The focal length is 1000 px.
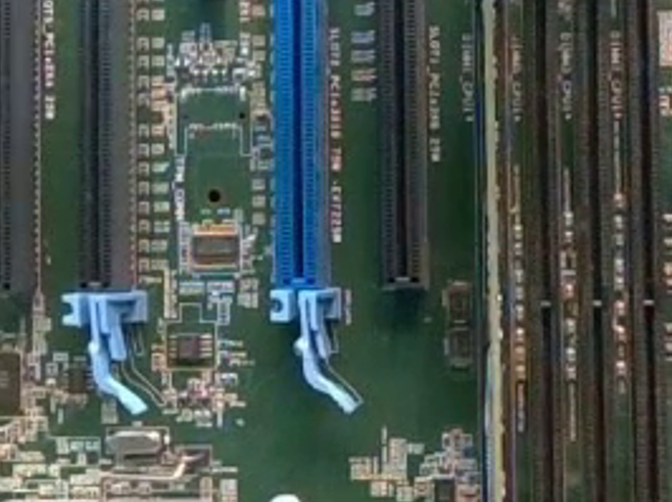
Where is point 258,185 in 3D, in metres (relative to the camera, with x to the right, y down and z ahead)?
(-0.015, -0.014, 0.211)

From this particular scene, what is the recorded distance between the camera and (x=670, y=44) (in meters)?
0.197

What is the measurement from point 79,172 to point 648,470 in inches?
5.17

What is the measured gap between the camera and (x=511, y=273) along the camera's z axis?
19.9cm

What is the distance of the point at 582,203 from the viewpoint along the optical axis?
19.7 cm

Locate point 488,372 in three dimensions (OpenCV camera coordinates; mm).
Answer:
(31, 24, 197)

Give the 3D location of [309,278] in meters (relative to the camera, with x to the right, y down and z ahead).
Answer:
(-0.005, 0.005, 0.200)

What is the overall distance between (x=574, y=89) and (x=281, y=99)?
59mm

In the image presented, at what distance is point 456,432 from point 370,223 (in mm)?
47

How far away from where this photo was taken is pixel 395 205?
0.658 ft

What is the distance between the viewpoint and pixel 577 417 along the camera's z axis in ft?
0.640

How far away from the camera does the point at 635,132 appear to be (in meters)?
0.196

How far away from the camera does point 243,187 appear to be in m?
0.212

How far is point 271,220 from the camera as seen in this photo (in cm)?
21.0

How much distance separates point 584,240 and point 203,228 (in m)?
0.079

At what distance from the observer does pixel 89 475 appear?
215mm

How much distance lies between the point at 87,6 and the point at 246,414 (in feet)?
0.297

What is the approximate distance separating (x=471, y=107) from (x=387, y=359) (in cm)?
5.5

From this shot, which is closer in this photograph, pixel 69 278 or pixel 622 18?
pixel 622 18
